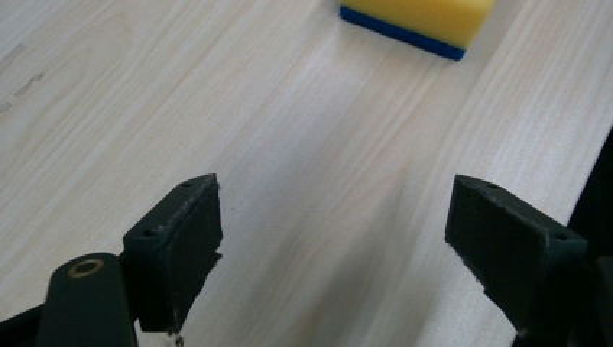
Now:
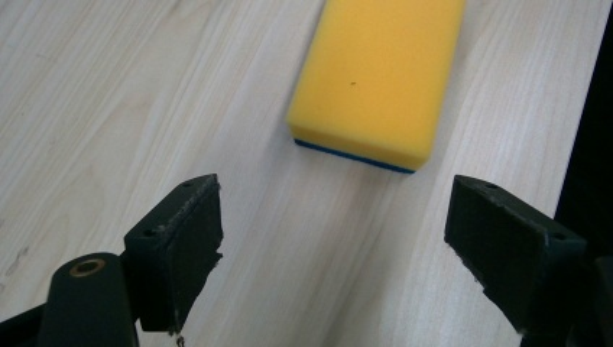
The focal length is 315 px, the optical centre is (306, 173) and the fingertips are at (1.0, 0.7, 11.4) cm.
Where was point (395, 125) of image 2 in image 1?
out of view
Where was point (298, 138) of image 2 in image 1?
[344, 3]
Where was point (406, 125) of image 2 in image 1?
out of view
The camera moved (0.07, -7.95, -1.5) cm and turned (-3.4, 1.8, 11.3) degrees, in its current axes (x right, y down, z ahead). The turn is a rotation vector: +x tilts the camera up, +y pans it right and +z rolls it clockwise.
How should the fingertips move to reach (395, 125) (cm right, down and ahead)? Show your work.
Match in image 1: out of view, so can't triangulate
Estimated depth ≈ 14.4 cm
Right of the camera = (x - centre x) * depth / focal length = (395 - 306) * 14.4 / 315 = 4.1 cm
Down from the camera = (y - centre y) * depth / focal length = (125 - 173) * 14.4 / 315 = -2.2 cm
From the fingertips = (right, down, depth) - fingertips = (4.1, -2.2, 14.4) - (1.0, 0.7, 11.4) = (3.1, -2.9, 3.0) cm
Would closing now pinch that exact spot? no
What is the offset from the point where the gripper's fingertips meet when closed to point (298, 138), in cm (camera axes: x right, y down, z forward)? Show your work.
Match in image 1: (344, 3)
Lens distortion: small
Corrected for the turn = (344, 3) rotated by (3.4, -1.8, -11.3) degrees = (298, -25)
Parallax in y = -25 - 138 = -163 px
Pixels from centre = -25 - 173 = -198 px
Depth = (focal length * move down - pixels from centre * move ahead) / parallax = (315 * (-7.95) - (-198) * (-1.5)) / (-163) = (-2504.25 - 297) / (-163) = -2801.25 / (-163) = 17.2 cm
Right of the camera = (x - centre x) * depth / focal length = (298 - 306) * 17.2 / 315 = -0.4 cm
Down from the camera = (y - centre y) * depth / focal length = (138 - 173) * 17.2 / 315 = -1.9 cm
From the fingertips = (right, down, depth) - fingertips = (-0.4, -1.9, 17.2) - (1.0, 0.7, 11.4) = (-1.4, -2.6, 5.8) cm
Would closing now pinch that exact spot? no
